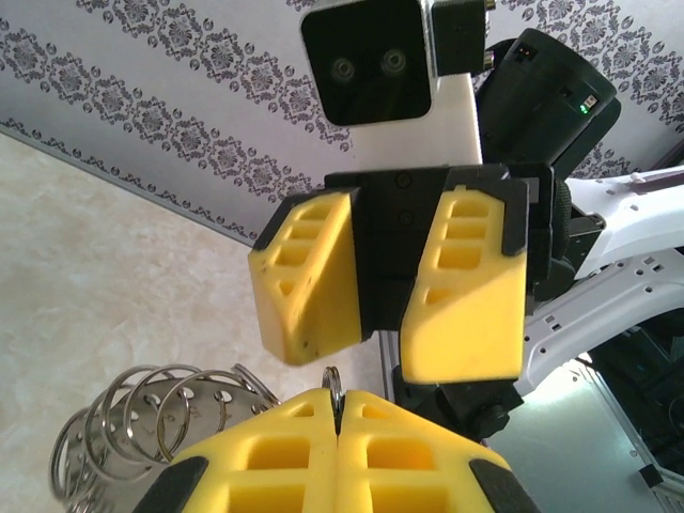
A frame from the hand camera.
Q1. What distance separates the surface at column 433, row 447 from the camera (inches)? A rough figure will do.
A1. It's 3 in away.

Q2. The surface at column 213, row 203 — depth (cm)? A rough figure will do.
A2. It's about 69 cm away.

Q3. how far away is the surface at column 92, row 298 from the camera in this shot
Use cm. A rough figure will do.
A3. Estimated at 43 cm.

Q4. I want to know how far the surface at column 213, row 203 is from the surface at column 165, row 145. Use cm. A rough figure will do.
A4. About 11 cm, straight-line.

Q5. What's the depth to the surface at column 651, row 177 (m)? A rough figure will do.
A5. 0.31 m from the camera.

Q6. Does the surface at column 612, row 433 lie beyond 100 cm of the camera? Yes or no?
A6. No.

